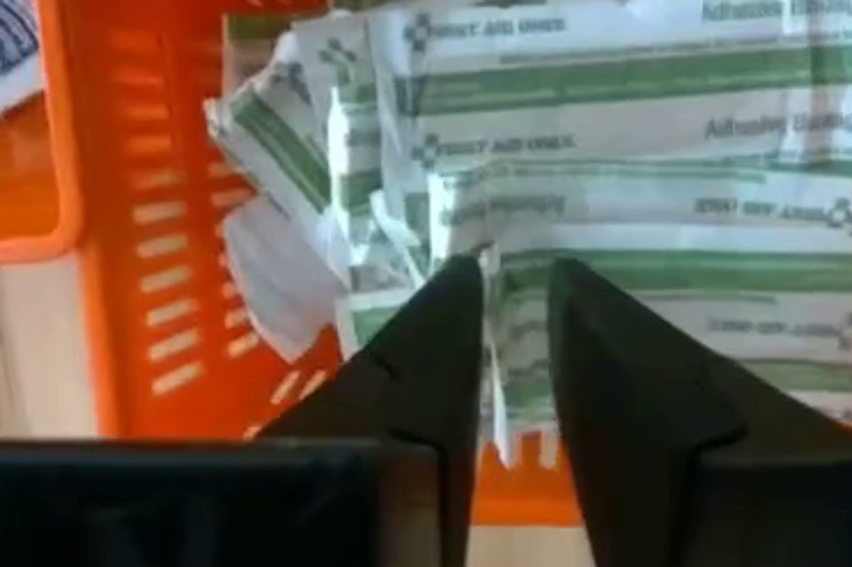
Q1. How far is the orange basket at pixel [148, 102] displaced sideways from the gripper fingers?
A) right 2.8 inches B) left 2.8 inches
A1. B

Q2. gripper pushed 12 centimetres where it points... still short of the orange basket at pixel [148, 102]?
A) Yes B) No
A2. B

